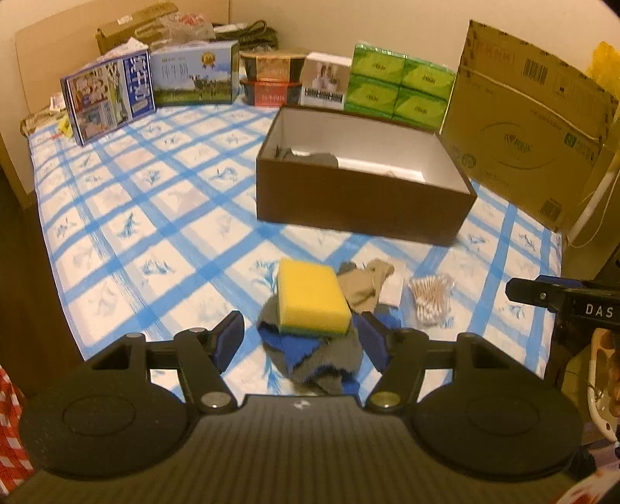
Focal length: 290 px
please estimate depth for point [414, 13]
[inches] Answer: 33.6 in
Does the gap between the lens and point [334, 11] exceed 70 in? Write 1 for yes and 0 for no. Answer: 0
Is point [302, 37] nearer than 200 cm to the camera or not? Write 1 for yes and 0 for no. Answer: 1
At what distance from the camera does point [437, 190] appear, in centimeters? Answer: 38.5 cm
